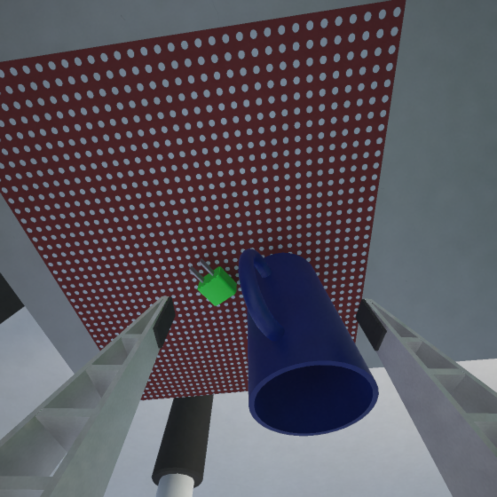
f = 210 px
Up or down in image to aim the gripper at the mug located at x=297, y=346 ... Down.
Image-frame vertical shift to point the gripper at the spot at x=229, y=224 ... Up.
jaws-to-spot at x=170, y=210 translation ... Left by 7.6 cm, up by 2.8 cm, forward by 8.4 cm.
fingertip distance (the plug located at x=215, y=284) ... 8.5 cm.
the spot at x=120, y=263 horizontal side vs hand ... Left.
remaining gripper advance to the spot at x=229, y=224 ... 8.5 cm.
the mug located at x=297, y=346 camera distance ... 10.7 cm.
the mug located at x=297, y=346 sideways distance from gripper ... Right by 1.5 cm.
